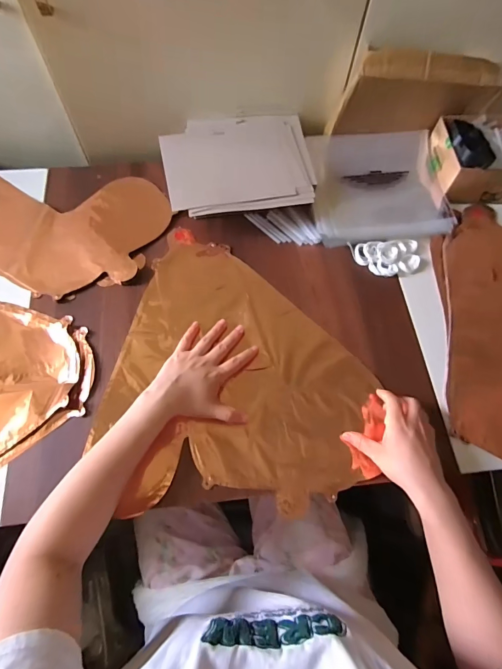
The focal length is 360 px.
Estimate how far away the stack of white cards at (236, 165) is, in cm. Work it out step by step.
Endpoints: (164, 170), (309, 154)
Real size ≈ 23.8 cm
Size in pixels = √((309 - 164)² + (170 - 154)²) = 146 px
Depth = focal length · real size / size in pixels = 360 · 23.8 / 146 = 58.7 cm
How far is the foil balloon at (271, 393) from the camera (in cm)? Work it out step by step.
Endpoints: (106, 386), (381, 386)
Real size ≈ 38.1 cm
Size in pixels = 381 - 106 = 275 px
Depth = focal length · real size / size in pixels = 360 · 38.1 / 275 = 49.9 cm
